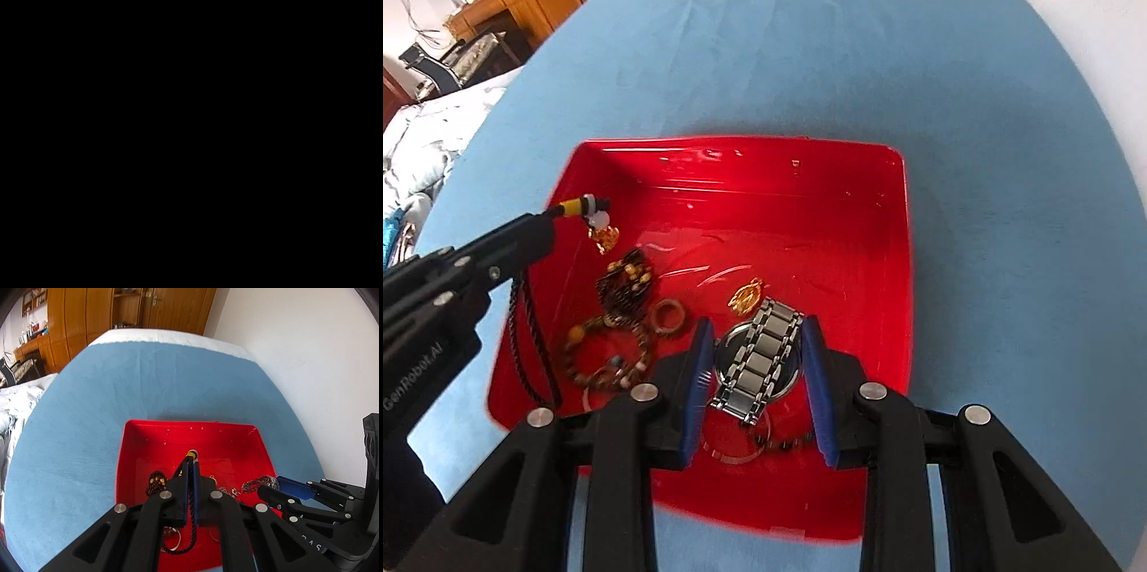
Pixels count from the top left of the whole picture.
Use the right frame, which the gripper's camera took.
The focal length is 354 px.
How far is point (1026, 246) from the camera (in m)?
0.229
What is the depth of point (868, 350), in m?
0.212
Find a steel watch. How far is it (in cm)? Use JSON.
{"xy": [760, 360], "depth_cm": 10.3}
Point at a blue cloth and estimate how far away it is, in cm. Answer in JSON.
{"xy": [1016, 132], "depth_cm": 28.3}
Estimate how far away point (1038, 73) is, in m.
0.327
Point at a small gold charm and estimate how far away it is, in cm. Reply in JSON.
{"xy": [749, 294], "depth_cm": 23.6}
